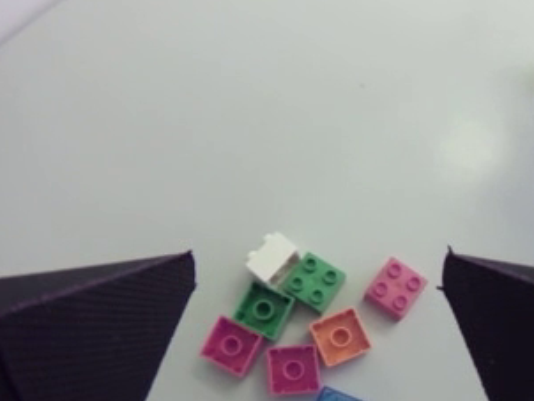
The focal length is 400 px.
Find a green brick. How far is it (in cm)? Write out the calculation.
Position in the image: (312, 283)
Edges: (293, 269), (335, 295)
Apparent span = √((335 - 293)² + (295 - 269)²) = 49 px
Physical span ≈ 3.3 cm
Distance = focal length × physical span / apparent span = 400 × 3.3 / 49 = 26.9 cm
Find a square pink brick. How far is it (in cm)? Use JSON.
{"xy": [234, 345], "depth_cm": 24.4}
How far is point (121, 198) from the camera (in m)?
0.321
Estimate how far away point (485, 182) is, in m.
0.311
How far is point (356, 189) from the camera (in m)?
0.315
